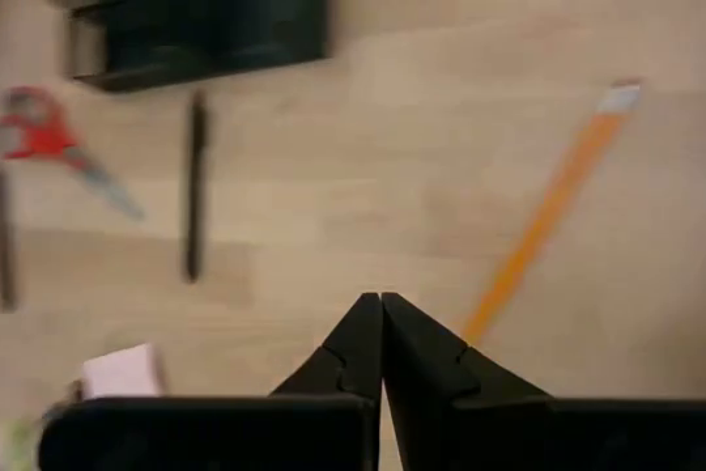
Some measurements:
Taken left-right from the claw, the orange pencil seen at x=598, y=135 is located 13 cm to the right.
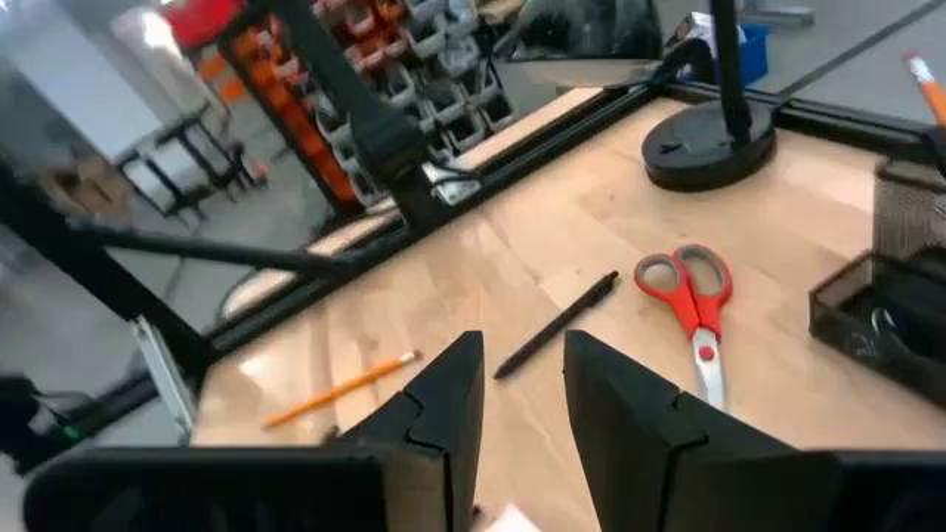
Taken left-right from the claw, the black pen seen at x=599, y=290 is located 10 cm to the right.
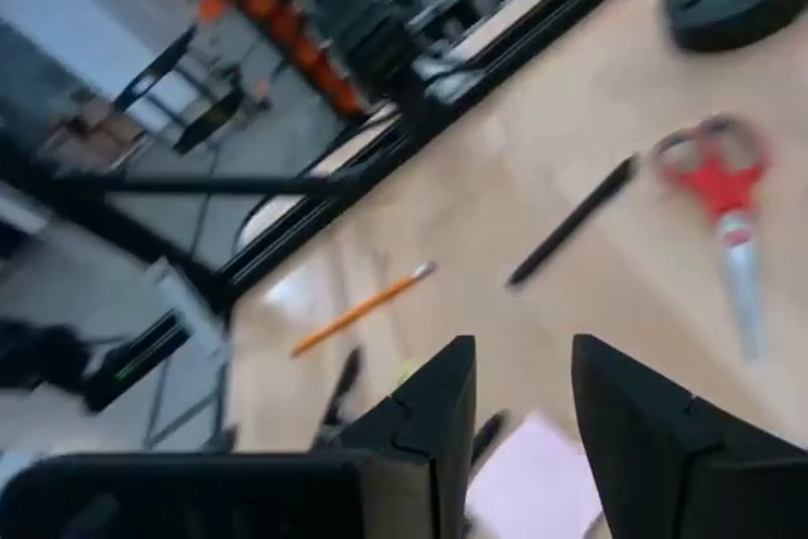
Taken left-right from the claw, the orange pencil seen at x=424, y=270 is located 6 cm to the left.
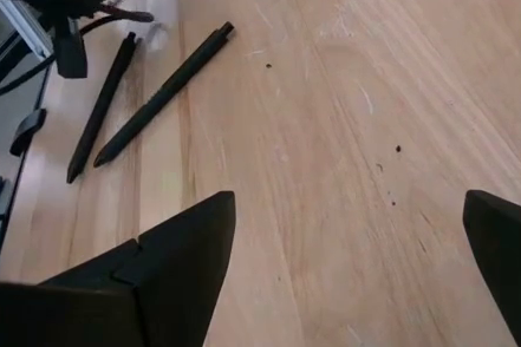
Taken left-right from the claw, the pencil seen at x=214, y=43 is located 8 cm to the left.
